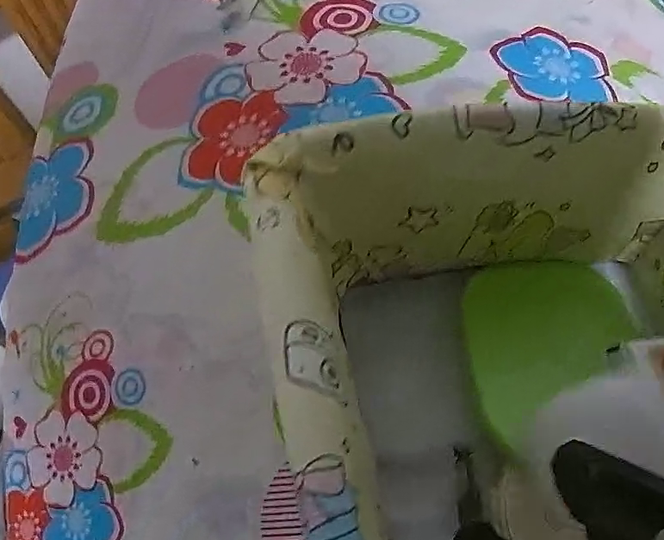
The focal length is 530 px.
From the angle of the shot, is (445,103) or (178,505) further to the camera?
(445,103)

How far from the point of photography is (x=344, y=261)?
0.183 meters

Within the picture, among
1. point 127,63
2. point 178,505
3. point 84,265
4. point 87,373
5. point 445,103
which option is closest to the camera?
point 178,505

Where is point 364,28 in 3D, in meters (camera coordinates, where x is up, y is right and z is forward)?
(0.159, 0.019, 0.320)

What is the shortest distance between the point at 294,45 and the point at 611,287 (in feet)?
0.770

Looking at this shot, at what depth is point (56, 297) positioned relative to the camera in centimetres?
24.4

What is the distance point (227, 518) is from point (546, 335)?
141 mm

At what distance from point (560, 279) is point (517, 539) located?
10.2cm

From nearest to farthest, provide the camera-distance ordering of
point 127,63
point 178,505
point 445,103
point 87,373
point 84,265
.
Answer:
point 178,505, point 87,373, point 84,265, point 445,103, point 127,63

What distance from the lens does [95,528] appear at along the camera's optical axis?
187 mm

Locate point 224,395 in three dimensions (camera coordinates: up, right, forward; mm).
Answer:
(-50, -45, 210)

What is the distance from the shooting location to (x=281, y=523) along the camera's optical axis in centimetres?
18.3

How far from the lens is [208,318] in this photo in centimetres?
22.8

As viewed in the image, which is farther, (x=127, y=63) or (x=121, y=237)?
(x=127, y=63)

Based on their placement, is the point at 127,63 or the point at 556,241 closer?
the point at 556,241

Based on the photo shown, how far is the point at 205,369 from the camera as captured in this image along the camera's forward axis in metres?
0.217

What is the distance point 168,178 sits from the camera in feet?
0.892

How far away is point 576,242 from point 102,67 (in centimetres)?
32.1

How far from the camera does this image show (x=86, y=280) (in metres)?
0.247

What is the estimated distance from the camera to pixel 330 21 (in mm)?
327

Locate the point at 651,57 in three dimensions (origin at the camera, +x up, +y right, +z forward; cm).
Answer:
(16.6, 21.4, 30.3)

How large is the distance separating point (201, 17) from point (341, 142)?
0.900 ft

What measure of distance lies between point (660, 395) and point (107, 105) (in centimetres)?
33.3
